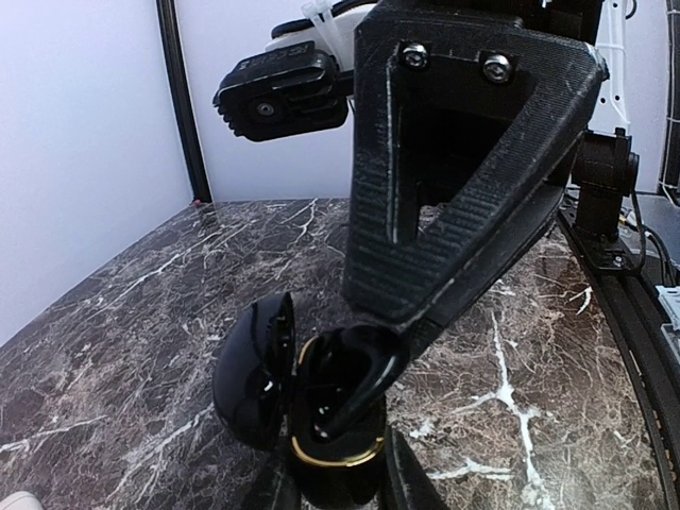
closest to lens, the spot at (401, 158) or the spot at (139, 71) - the spot at (401, 158)
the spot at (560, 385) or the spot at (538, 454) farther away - the spot at (560, 385)
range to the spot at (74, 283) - 507 millimeters
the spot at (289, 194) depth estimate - 771 millimeters
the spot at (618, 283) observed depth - 318 millimeters
